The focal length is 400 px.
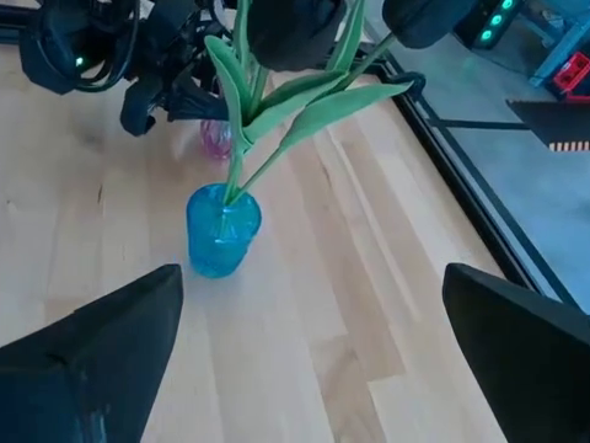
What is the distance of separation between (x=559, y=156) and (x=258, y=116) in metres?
2.842

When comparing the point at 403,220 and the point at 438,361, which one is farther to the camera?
the point at 403,220

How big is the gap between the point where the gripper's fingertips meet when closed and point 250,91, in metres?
0.134

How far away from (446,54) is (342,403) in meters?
3.242

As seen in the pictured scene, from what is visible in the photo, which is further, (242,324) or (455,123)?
(455,123)

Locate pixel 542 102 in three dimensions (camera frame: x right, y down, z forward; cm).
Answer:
(176.3, -84.7, 291.1)

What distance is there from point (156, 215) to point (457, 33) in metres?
3.579

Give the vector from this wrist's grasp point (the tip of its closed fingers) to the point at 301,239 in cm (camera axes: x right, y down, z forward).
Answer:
(0.3, 0.4, 36.8)

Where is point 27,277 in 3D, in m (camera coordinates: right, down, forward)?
(-0.256, 0.054, 0.365)

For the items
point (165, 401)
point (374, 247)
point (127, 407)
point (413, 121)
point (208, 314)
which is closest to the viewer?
point (127, 407)

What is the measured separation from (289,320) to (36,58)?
14.09 inches

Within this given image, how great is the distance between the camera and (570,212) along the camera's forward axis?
7.148 feet

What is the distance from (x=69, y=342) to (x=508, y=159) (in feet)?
8.653

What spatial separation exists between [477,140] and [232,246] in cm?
236.5

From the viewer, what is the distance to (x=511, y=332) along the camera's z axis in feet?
0.273

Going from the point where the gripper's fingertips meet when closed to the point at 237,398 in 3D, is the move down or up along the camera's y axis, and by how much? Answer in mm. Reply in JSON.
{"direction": "down", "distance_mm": 138}

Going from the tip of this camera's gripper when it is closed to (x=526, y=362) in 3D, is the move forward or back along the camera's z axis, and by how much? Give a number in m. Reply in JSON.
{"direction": "back", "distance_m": 0.030}

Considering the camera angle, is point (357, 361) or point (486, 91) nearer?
point (357, 361)

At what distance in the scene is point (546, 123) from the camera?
107.17 inches

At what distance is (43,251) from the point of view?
0.385m

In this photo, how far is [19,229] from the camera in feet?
1.290

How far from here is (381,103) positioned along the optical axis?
71.7cm

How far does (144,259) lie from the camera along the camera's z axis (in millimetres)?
409

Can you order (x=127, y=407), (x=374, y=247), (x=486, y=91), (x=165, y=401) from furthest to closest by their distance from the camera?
1. (x=486, y=91)
2. (x=374, y=247)
3. (x=165, y=401)
4. (x=127, y=407)

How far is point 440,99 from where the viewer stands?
258.4cm

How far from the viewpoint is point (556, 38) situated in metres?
2.985

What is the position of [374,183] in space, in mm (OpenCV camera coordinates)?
(112, -54, 574)
